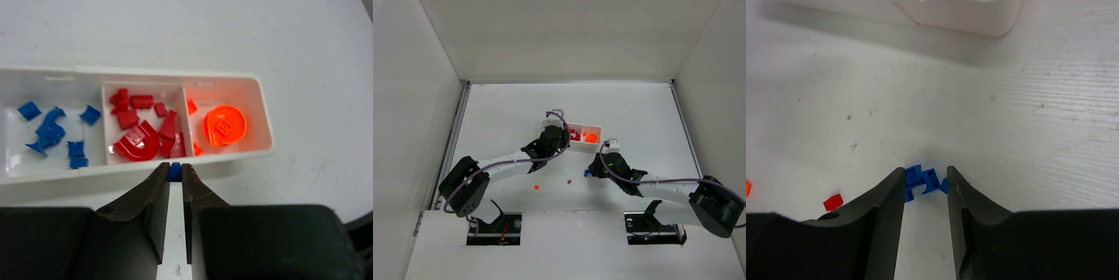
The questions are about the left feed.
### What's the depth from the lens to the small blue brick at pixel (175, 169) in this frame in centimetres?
14.0 centimetres

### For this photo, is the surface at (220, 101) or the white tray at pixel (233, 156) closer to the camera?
The white tray at pixel (233, 156)

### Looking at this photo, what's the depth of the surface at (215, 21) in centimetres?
35.1 centimetres

